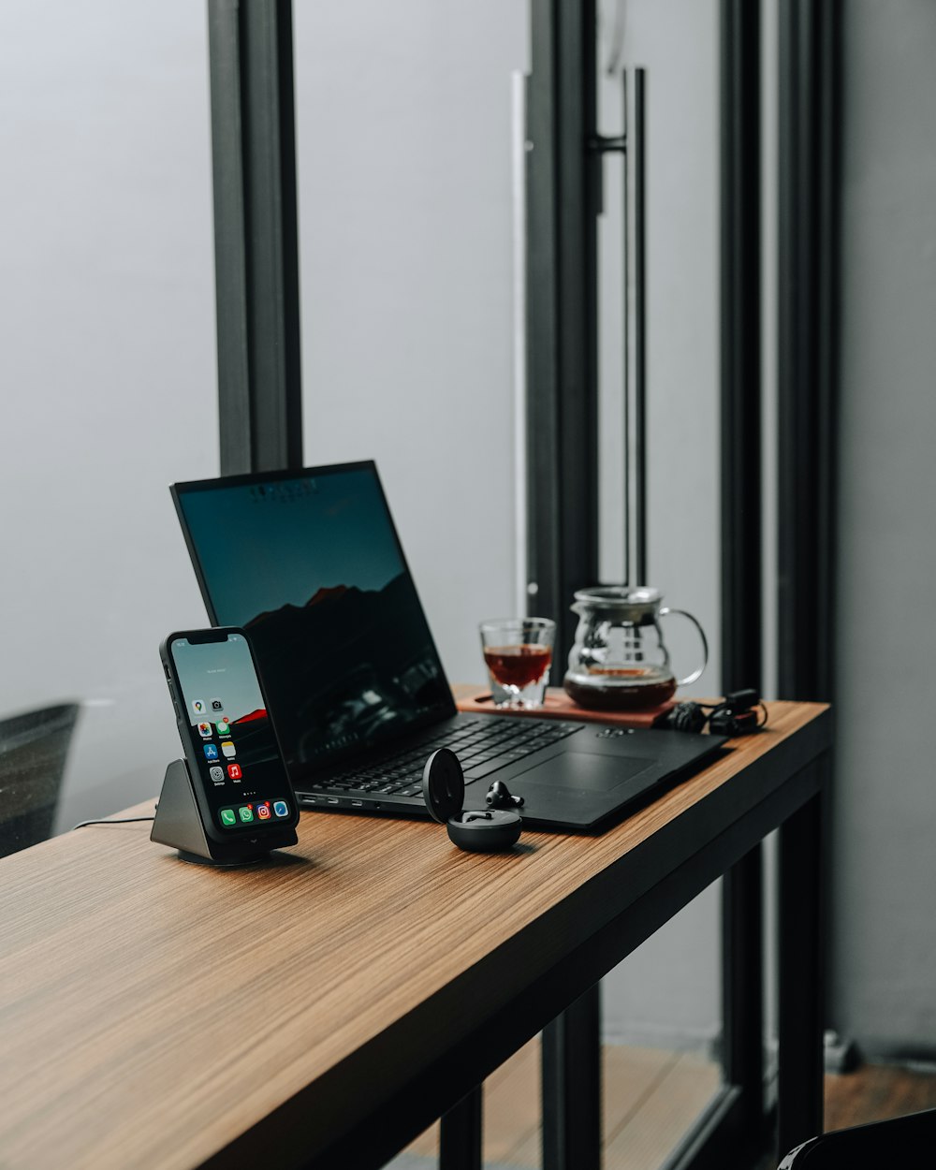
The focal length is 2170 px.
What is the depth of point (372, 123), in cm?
201.4
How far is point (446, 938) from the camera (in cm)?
130.0
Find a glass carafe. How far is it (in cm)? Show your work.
Location: (623, 650)
Opposite edges: (621, 585), (626, 710)
Apparent size = sqrt((626 - 621)^2 + (710 - 585)^2) = 125 px
Real size ≈ 11.1 cm
Depth = focal length * real size / apparent size = 2170 * 11.1 / 125 = 192.7 cm
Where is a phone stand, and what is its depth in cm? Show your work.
Location: (192, 828)
Opposite edges: (158, 803), (266, 857)
Apparent size = sqrt((266 - 158)^2 + (857 - 803)^2) = 121 px
Real size ≈ 8.0 cm
Depth = focal length * real size / apparent size = 2170 * 8.0 / 121 = 143.5 cm
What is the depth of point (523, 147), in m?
2.26
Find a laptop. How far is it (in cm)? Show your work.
Location: (387, 664)
Opposite edges: (176, 500), (606, 823)
Apparent size = sqrt((606 - 176)^2 + (823 - 500)^2) = 538 px
Real size ≈ 41.6 cm
Depth = focal length * real size / apparent size = 2170 * 41.6 / 538 = 167.8 cm
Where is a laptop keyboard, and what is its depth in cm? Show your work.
Location: (466, 745)
Opposite edges: (304, 790), (583, 724)
Apparent size = sqrt((583 - 304)^2 + (790 - 724)^2) = 287 px
Real size ≈ 22.3 cm
Depth = focal length * real size / apparent size = 2170 * 22.3 / 287 = 168.6 cm
